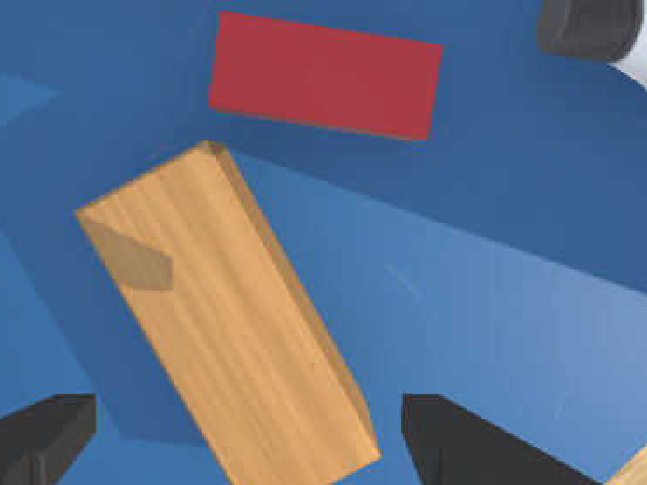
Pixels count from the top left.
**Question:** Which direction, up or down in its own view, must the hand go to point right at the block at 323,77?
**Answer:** up

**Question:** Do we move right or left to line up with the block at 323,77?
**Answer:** right

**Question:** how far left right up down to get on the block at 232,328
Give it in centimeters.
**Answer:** left by 1.0 / up by 0.3

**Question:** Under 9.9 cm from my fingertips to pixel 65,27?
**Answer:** No

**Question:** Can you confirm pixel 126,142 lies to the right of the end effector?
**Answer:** No

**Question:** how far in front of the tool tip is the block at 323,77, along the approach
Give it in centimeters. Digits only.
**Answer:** 7.9

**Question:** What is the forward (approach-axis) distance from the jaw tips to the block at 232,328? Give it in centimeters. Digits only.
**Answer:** 5.7

